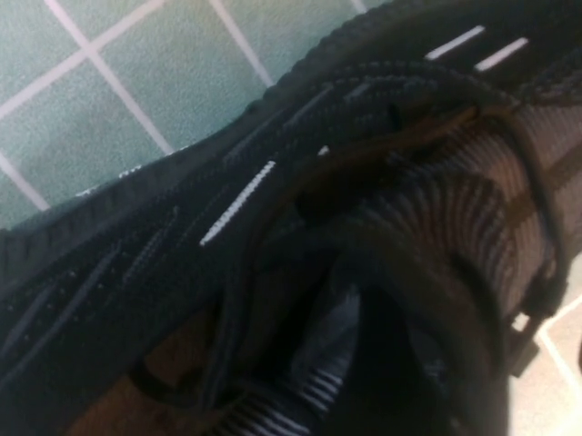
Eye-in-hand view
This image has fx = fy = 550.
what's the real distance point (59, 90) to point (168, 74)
About 0.032 m.

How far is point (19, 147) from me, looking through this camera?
About 0.165 m.

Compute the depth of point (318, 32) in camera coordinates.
About 0.187 m.

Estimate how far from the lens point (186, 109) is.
About 0.178 m.

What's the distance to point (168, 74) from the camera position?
About 0.174 m.

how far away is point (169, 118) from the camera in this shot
About 0.177 m.

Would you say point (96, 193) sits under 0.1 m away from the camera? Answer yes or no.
No.

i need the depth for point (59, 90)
About 0.166 m.

